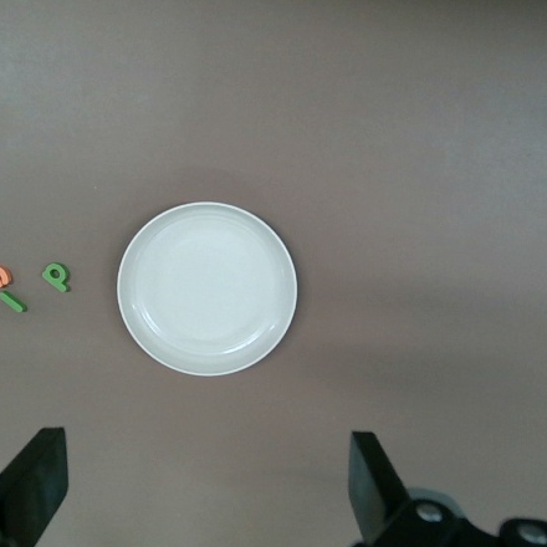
<question>Current distance from fingertips to the beige plate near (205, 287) in cm? Leave out the unit.</question>
<answer>39</answer>
